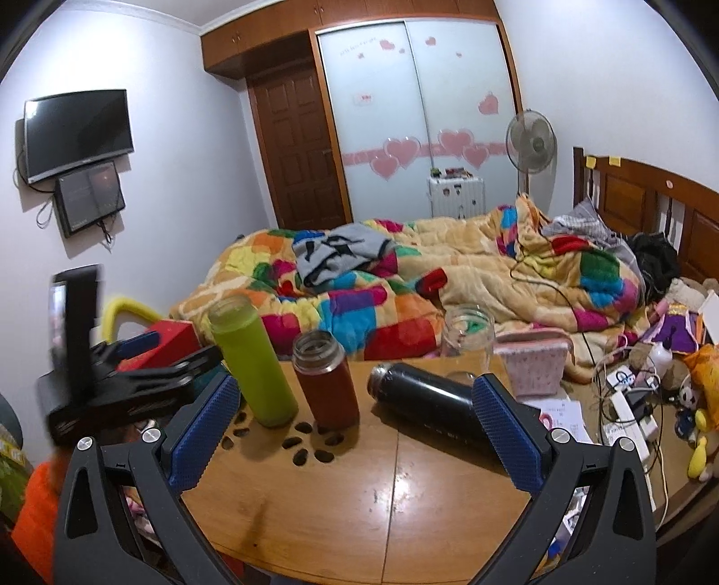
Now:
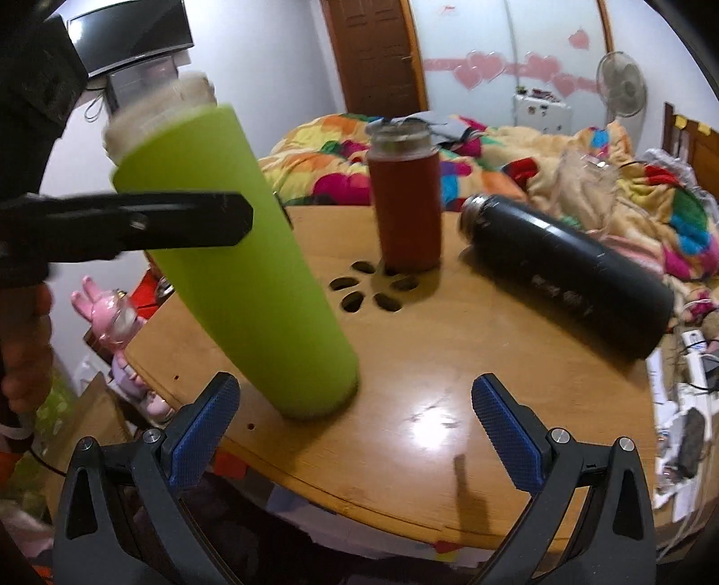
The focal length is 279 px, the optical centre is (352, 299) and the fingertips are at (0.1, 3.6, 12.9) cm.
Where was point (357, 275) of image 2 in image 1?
[300, 435]
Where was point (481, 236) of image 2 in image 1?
[384, 400]
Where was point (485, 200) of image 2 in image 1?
[385, 372]
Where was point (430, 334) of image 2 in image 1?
[355, 476]
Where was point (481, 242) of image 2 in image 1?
[385, 403]
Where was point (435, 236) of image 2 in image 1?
[351, 403]
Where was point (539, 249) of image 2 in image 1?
[425, 409]
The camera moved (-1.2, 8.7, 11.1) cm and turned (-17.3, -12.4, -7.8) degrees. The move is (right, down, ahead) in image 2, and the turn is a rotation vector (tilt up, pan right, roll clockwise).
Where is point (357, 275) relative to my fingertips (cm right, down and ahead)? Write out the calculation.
Match in image 1: (300, 435)
Lens distortion: too large to triangulate
Depth ~ 26.5 cm
Right of the camera = (x - centre x) * depth / focal length = (357 - 352) * 26.5 / 279 = 0.5 cm
Down from the camera = (y - centre y) * depth / focal length = (275 - 299) * 26.5 / 279 = -2.3 cm
Offset = (right, down, depth) - fingertips = (0.5, -2.3, 26.5) - (0.1, 3.6, 12.9) = (0.4, -5.9, 13.6) cm
Is that point where the fingertips would close? no
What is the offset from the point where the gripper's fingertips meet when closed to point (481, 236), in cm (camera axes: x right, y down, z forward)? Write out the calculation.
Match in image 1: (384, 400)
Lens distortion: too large to triangulate
Depth ~ 21.9 cm
Right of the camera ~ 11.1 cm
Down from the camera ~ -5.4 cm
Offset = (right, down, depth) - fingertips = (11.1, -5.4, 21.9) - (0.1, 3.6, 12.9) = (11.0, -9.0, 9.0) cm
Is that point where the fingertips would close? no
